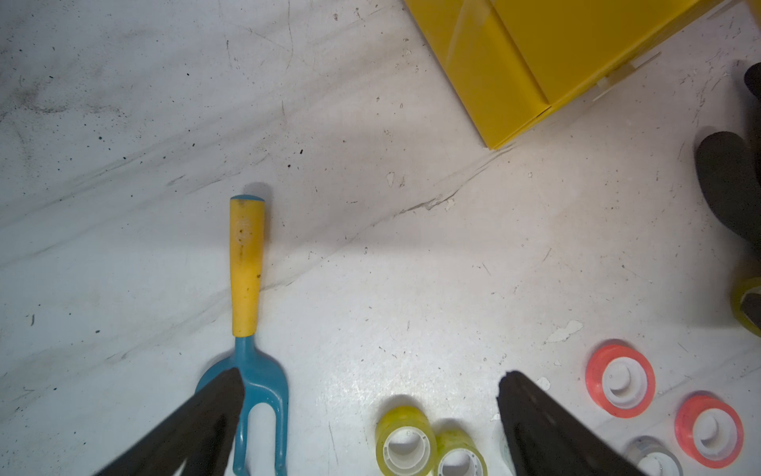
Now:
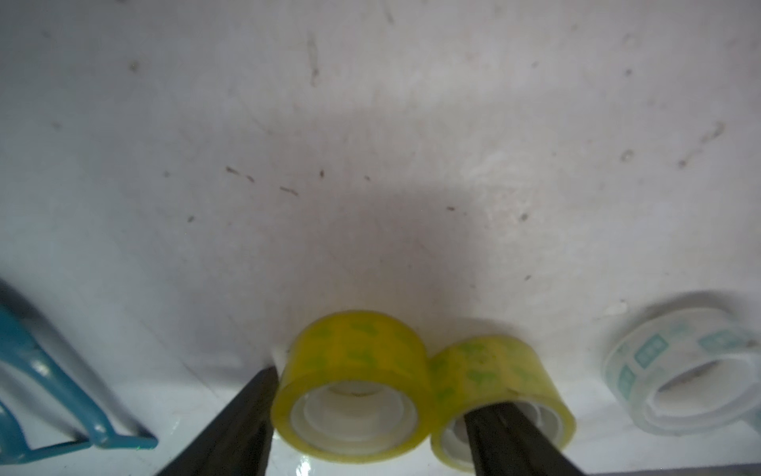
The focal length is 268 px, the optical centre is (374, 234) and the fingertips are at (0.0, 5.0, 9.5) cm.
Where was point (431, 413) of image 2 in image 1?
[435, 452]
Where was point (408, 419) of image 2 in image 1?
[426, 458]
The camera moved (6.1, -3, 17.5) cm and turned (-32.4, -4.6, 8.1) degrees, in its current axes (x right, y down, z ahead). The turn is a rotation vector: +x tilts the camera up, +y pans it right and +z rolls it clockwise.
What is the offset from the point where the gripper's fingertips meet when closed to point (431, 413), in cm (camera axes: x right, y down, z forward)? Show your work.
Match in image 1: (435, 452)
Lens distortion: small, but non-square pixels can throw off triangulation
Estimated depth ≈ 7.6 cm
Right of the camera ≈ 1.6 cm
Down from the camera ≈ 4.7 cm
From the fingertips = (right, down, depth) − fingertips = (1.6, 4.7, 7.6) − (0.0, 5.0, 9.5) = (1.6, -0.3, -1.9) cm
Between the fingers? maybe
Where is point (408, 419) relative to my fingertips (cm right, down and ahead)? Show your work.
Match in image 1: (426, 458)
Lens distortion: small, but non-square pixels can throw off triangulation
Estimated depth ≈ 8.0 cm
Right of the camera ≈ 1.0 cm
Down from the camera ≈ 5.2 cm
From the fingertips = (right, down, depth) − fingertips = (1.0, 5.2, 8.0) − (0.0, 5.0, 9.5) = (1.0, 0.2, -1.5) cm
Between the fingers? yes
